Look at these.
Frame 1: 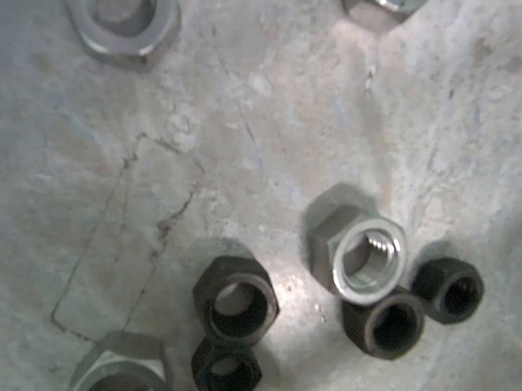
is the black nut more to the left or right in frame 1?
Right
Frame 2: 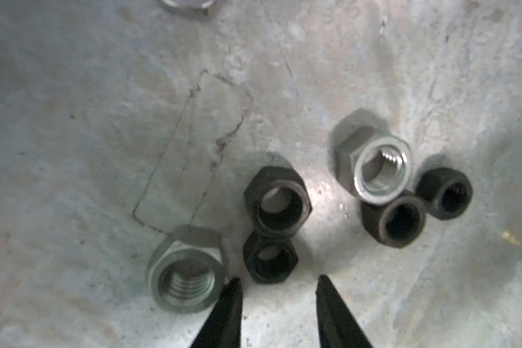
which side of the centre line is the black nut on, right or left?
Right
